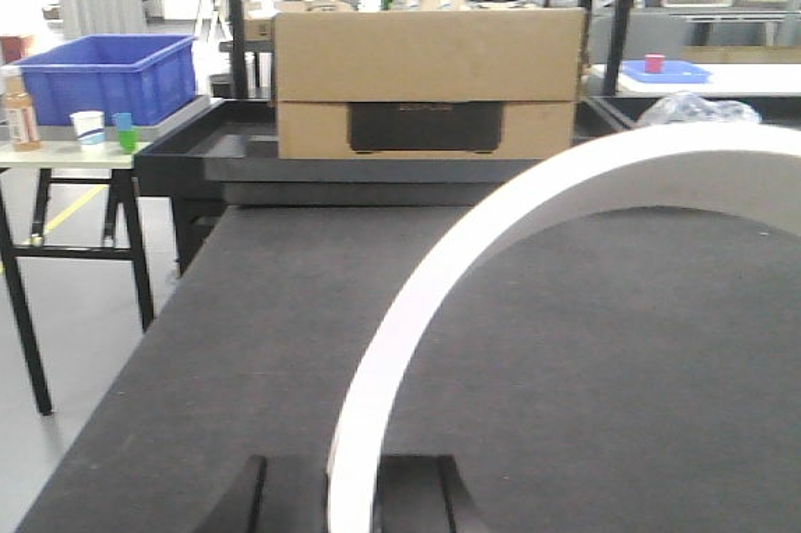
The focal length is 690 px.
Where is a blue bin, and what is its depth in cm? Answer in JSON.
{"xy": [109, 77], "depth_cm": 160.9}
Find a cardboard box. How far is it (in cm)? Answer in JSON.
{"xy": [423, 83], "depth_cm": 104.1}
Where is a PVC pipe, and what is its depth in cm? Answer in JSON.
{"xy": [466, 267], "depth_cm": 11.8}
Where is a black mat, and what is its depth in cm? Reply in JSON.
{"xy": [186, 419], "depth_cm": 62.5}
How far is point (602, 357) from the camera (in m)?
0.697
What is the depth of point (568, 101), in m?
1.038
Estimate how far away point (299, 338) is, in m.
0.749
